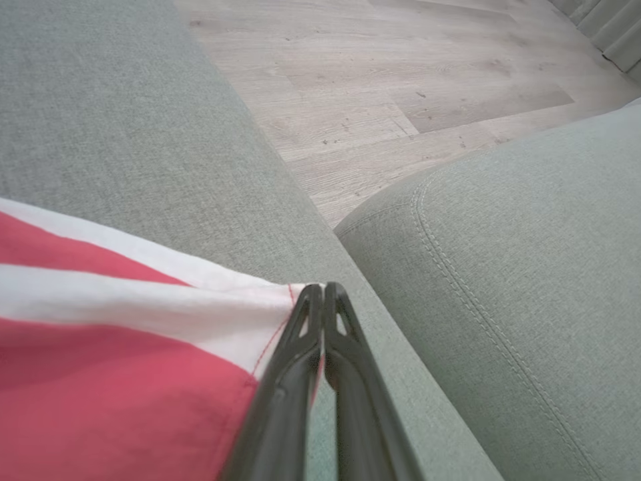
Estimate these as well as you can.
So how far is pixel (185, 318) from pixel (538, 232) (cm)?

30.5 cm

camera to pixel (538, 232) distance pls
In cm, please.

29.7 cm

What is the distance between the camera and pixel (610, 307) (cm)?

27.2 cm

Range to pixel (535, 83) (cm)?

153.1 cm

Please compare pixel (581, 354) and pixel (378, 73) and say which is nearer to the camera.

pixel (581, 354)

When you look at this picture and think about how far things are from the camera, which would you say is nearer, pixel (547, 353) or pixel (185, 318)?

pixel (185, 318)

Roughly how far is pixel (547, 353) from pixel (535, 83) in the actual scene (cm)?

171.3 cm

